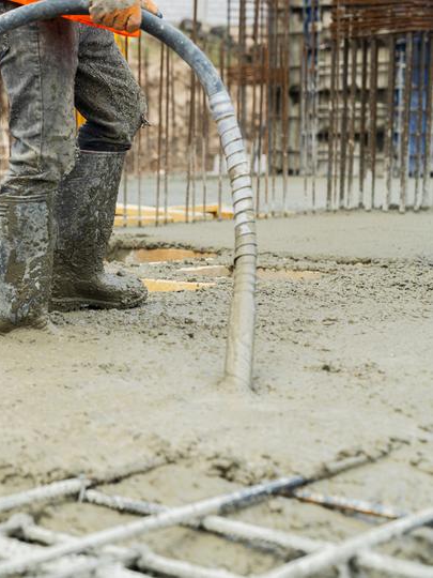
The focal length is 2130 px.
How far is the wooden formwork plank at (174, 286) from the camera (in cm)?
747.7
